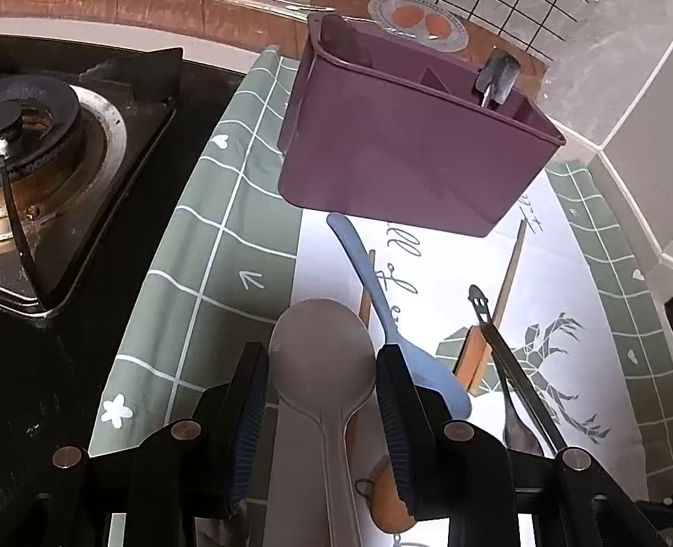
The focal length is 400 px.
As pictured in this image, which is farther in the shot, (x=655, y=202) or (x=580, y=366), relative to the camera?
(x=655, y=202)

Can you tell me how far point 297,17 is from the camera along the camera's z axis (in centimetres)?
36.3

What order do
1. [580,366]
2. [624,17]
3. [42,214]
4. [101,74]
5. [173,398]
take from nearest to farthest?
[173,398] < [42,214] < [101,74] < [580,366] < [624,17]

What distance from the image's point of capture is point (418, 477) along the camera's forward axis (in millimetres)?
69

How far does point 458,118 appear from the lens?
0.219 meters

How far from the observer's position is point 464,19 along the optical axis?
0.358m

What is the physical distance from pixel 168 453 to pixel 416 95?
0.206m

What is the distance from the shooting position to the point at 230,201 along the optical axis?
23.7 centimetres

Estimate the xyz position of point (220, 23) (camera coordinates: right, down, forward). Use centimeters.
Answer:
(-12.4, -27.1, 36.2)

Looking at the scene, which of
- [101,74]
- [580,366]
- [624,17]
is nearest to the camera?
[101,74]

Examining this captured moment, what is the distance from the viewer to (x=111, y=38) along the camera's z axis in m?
0.327

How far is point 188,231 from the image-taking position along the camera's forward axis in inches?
8.21

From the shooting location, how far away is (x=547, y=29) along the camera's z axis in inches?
13.78

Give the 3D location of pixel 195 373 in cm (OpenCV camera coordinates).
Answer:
(-6.5, 4.7, 17.5)

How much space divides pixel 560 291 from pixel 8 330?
0.398m

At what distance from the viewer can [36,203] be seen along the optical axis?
7.33 inches

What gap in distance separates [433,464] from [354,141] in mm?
195

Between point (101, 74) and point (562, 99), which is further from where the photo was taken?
point (562, 99)

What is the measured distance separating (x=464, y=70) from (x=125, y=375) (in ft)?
0.981

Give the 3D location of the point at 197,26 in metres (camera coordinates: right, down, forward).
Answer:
(-0.152, -0.271, 0.363)

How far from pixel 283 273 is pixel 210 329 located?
0.194 ft

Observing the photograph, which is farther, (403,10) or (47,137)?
(403,10)

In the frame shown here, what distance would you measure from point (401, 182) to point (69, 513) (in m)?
0.250
